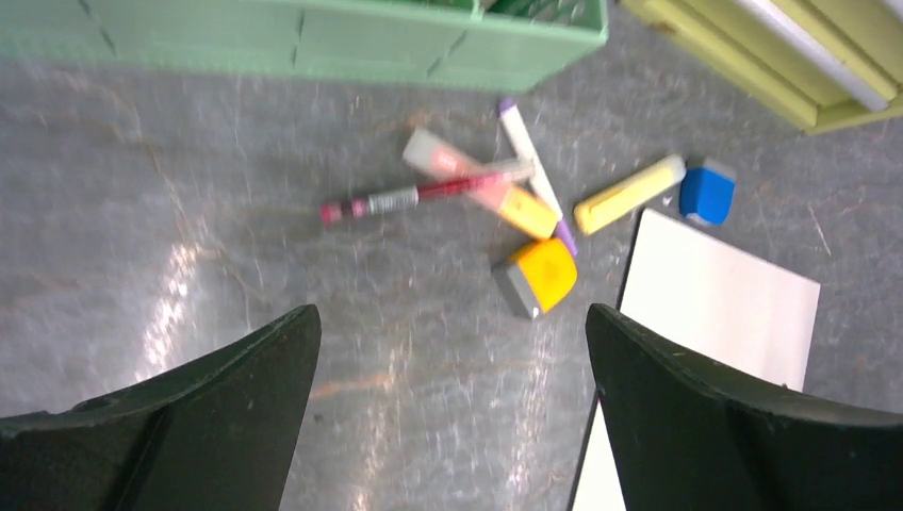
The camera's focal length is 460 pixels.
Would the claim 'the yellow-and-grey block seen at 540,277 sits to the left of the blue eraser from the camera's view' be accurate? yes
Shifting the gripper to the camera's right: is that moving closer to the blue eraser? yes
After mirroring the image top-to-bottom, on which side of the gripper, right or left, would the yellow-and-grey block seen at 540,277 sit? right
